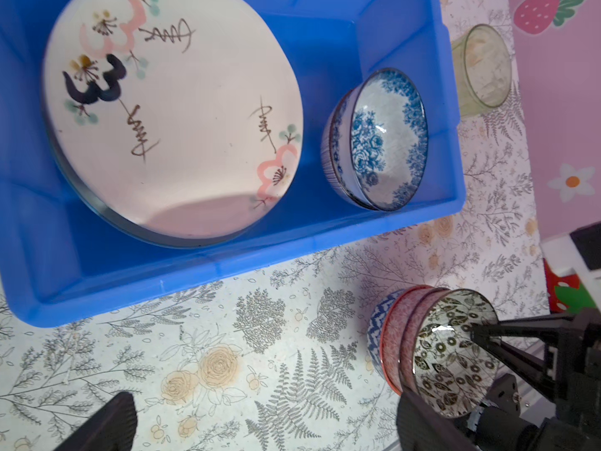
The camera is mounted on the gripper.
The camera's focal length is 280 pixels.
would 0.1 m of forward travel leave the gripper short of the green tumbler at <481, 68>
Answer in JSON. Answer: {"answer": true}
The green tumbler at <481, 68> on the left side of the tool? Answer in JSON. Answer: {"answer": false}
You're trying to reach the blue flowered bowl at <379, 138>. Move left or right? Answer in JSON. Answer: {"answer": "right"}
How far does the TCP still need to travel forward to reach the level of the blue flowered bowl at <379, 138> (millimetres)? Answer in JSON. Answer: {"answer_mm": 260}
